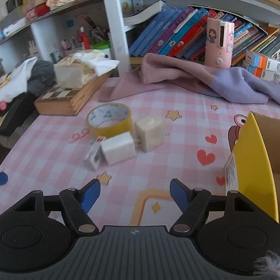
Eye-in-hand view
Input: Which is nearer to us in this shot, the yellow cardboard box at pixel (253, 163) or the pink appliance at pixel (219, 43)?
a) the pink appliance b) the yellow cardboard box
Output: b
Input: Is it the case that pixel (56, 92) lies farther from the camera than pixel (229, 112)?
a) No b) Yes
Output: b
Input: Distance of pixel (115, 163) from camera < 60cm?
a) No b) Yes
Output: b
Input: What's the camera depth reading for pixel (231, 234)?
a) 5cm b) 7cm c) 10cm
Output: a
